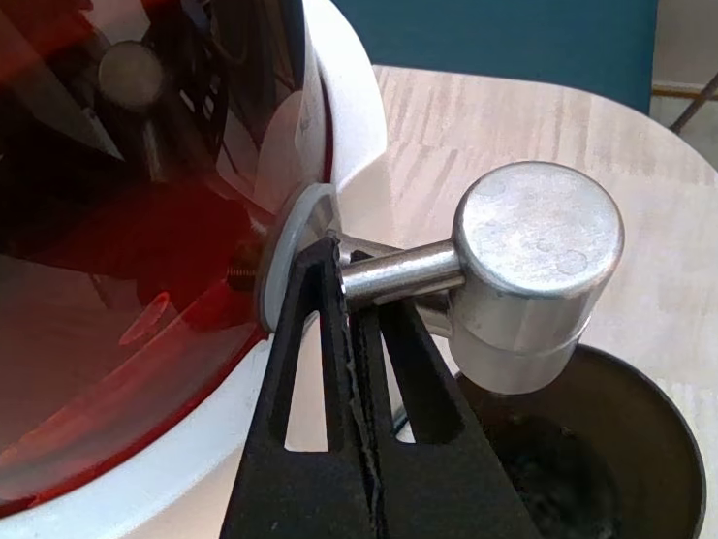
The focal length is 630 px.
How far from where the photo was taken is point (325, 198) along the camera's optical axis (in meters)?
0.14

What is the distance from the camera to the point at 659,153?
42.5 centimetres

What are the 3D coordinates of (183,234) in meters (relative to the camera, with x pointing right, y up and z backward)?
(-0.031, 0.006, -0.109)

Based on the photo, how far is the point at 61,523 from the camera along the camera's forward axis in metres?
0.12

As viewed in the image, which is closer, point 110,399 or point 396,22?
point 110,399

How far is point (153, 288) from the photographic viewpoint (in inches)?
4.28

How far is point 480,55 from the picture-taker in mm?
910

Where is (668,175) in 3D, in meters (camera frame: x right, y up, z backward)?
(0.188, 0.058, -0.417)

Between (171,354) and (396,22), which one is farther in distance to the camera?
(396,22)

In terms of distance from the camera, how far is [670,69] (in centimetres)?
127.7

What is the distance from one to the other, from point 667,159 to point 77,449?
40.5 centimetres

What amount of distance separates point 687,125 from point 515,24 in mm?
578

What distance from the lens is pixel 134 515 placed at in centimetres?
11.5

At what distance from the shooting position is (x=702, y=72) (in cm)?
127.0

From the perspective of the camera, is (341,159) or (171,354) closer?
(171,354)

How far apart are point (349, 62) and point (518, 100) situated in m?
0.32

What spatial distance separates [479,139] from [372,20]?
590 mm

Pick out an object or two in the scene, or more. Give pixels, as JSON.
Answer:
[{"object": "short brushed-steel dispenser tap", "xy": [523, 268]}]
